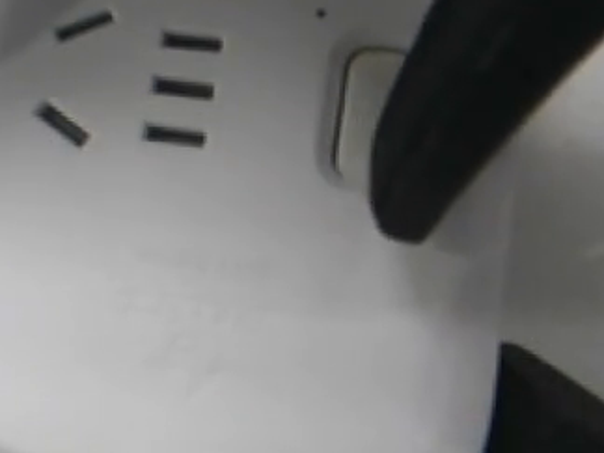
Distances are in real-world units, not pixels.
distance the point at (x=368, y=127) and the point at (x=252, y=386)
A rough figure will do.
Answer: 3 centimeters or so.
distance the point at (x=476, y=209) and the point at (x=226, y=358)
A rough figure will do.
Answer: 3 centimeters or so.
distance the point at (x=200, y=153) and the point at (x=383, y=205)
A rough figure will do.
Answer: 2 centimeters or so.
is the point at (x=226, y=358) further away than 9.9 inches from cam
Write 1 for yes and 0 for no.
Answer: 0
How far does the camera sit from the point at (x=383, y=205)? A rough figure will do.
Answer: Approximately 10 centimeters.
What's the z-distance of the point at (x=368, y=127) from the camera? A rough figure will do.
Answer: Looks like 11 centimeters.
